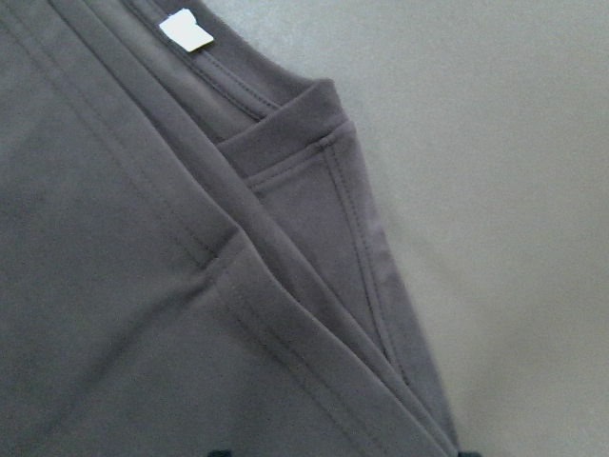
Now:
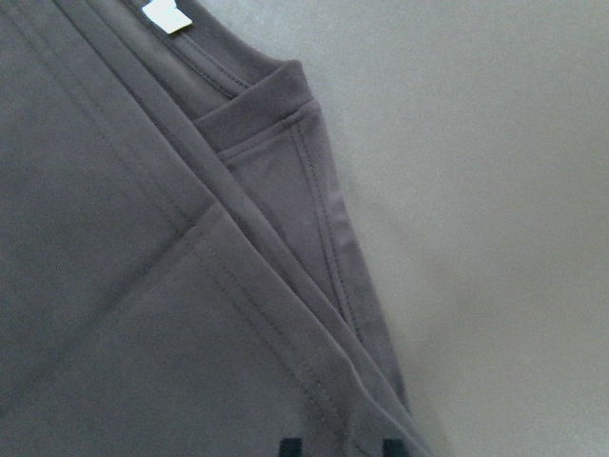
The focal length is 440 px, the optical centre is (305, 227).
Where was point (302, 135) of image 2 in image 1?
[336, 159]
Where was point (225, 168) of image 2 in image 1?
[253, 195]
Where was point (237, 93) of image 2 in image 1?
[264, 115]
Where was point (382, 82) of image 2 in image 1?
[421, 104]
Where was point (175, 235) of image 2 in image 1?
[196, 270]
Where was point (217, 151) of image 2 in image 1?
[244, 177]
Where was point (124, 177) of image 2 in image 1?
[140, 206]
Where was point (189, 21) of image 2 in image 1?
[211, 38]
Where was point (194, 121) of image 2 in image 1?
[218, 144]
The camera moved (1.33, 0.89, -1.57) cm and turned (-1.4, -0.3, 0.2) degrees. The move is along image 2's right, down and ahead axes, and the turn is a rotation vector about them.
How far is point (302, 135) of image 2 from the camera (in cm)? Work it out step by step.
Match in image 1: (336, 159)
Lens distortion: small
Corrected for the turn = (336, 159) rotated by (1.4, 0.3, -0.2) degrees = (338, 148)
Disparity in x = 338 − 302 = 36 px
Pixels from centre = 338 − 305 = 33 px
Depth = (focal length × move right − pixels from centre × move ahead) / disparity = (440 × 1.33 − 33 × (-1.57)) / 36 = (585.2 − (-51.81)) / 36 = 637.01 / 36 = 17.7 cm
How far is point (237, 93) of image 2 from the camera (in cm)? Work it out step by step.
Match in image 1: (264, 115)
Lens distortion: small
Corrected for the turn = (264, 115) rotated by (1.4, 0.3, -0.2) degrees = (266, 104)
Disparity in x = 266 − 237 = 29 px
Pixels from centre = 266 − 305 = -39 px
Depth = (focal length × move right − pixels from centre × move ahead) / disparity = (440 × 1.33 − (-39) × (-1.57)) / 29 = (585.2 − 61.23) / 29 = 523.97 / 29 = 18.1 cm
